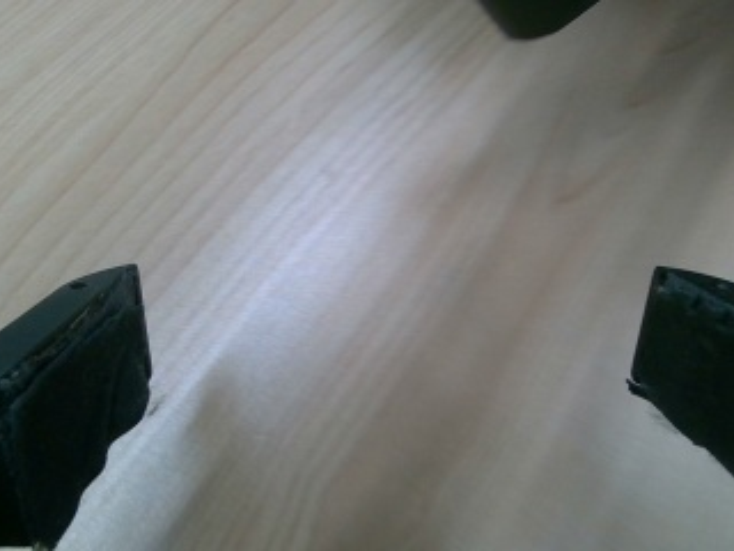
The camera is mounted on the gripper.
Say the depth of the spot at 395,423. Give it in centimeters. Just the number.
13.2

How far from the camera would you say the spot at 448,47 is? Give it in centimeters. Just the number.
18.7

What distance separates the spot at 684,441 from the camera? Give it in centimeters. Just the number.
14.2

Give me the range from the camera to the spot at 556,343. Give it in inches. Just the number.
5.8

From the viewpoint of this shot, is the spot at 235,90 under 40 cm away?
Yes.

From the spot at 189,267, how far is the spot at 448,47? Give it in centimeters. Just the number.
12.5

